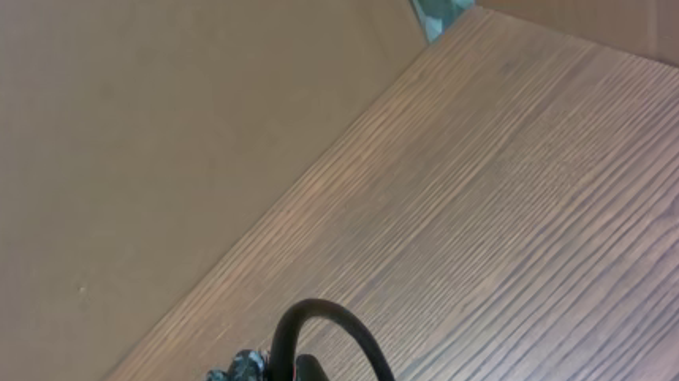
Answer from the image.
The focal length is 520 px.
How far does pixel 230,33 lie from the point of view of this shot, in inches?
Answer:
Close to 18.8 inches.
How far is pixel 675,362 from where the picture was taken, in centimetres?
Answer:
It's about 35.8 centimetres away.
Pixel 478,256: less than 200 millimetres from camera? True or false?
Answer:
False
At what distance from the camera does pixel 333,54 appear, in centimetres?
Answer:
It's 55.5 centimetres away.
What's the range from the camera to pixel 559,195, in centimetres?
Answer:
It's about 45.3 centimetres away.
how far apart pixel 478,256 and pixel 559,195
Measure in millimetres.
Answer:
Best guess: 84 millimetres.
